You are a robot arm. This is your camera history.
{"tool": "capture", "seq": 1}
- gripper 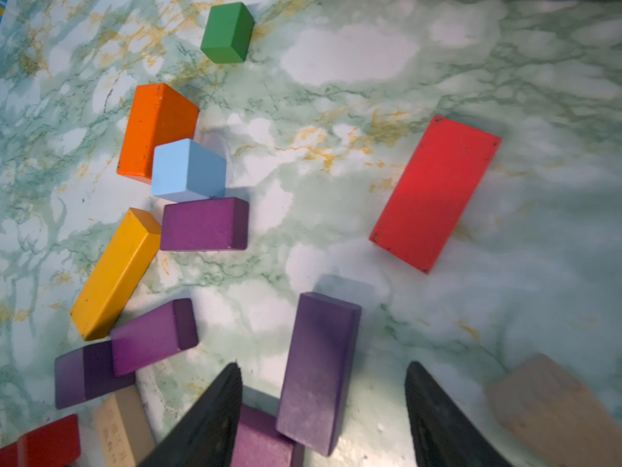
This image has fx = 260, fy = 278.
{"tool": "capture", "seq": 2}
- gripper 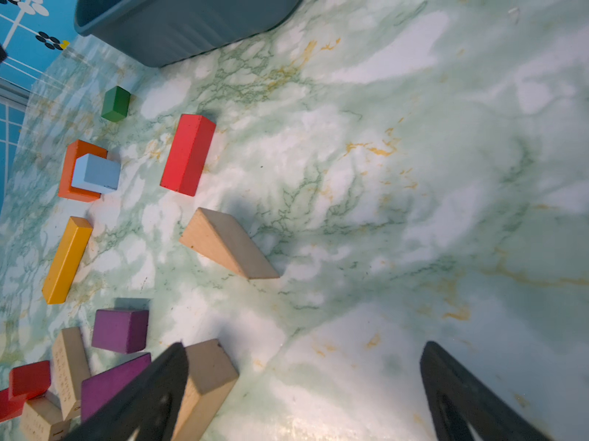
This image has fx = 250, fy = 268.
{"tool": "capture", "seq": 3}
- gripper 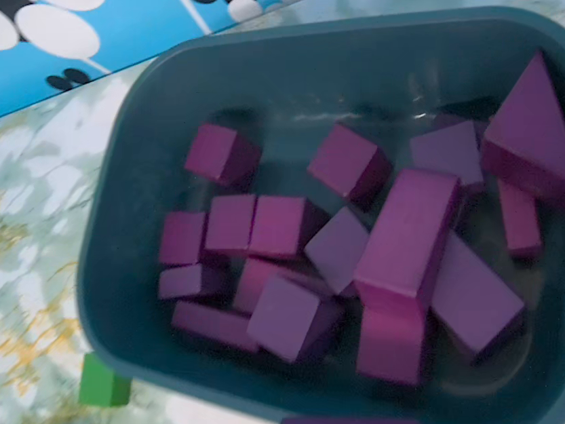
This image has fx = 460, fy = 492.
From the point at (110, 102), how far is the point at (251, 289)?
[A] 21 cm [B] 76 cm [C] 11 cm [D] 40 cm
A
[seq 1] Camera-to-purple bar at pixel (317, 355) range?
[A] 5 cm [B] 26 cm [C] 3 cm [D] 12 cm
D
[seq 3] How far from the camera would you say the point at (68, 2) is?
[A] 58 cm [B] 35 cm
B
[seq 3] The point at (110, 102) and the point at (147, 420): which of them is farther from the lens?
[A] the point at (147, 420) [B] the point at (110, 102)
B
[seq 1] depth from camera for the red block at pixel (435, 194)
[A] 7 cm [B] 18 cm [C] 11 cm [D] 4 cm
C
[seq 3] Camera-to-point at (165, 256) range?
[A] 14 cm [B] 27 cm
B
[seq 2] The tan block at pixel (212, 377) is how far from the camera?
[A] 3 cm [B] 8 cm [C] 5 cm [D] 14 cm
D
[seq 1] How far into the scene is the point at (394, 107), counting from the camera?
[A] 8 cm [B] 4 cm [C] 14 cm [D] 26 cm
C
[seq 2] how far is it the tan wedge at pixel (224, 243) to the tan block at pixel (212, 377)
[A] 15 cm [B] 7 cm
B
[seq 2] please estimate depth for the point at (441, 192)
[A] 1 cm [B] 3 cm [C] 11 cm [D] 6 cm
C
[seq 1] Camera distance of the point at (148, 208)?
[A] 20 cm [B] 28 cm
A
